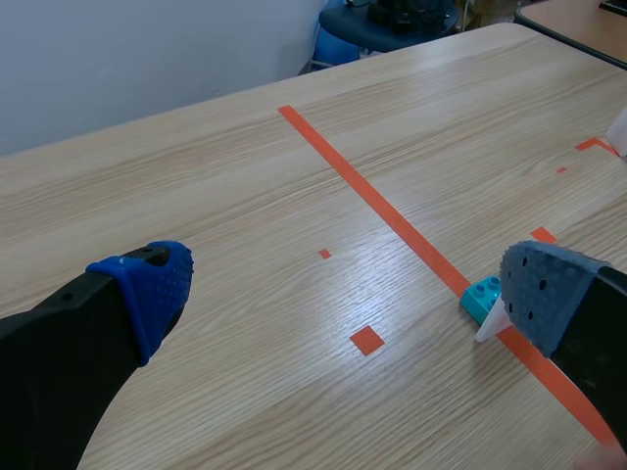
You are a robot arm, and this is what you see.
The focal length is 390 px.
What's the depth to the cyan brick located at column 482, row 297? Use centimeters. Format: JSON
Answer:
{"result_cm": 30.0}
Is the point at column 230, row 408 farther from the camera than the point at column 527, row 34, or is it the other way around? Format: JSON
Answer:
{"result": "point at column 527, row 34"}
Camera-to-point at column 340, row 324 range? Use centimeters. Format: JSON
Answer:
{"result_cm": 30.3}
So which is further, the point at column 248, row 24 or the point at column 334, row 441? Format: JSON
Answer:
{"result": "point at column 248, row 24"}
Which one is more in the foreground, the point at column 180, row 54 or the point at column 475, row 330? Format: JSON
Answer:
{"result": "point at column 475, row 330"}
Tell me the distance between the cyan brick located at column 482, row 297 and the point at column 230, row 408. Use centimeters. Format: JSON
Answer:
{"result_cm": 20.4}
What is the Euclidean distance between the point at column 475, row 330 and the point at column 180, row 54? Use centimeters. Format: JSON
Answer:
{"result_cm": 112.5}
